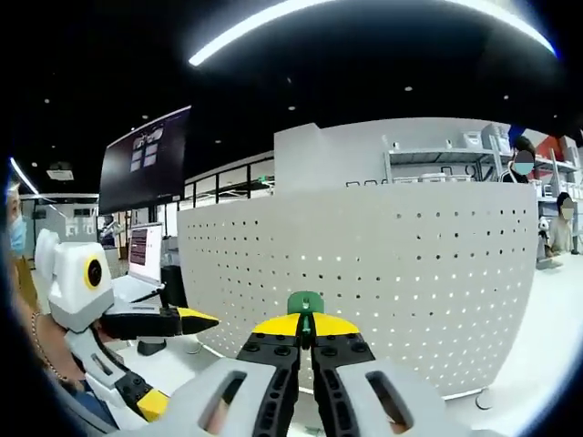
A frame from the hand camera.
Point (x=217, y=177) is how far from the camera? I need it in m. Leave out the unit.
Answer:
4.304
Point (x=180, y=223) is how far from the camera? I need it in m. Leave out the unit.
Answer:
0.401
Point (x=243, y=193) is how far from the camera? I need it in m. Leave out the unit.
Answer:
4.075
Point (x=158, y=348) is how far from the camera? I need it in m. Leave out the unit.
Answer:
0.336
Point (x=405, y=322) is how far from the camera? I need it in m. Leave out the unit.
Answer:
0.207
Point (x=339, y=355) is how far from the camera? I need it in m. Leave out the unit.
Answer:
0.061
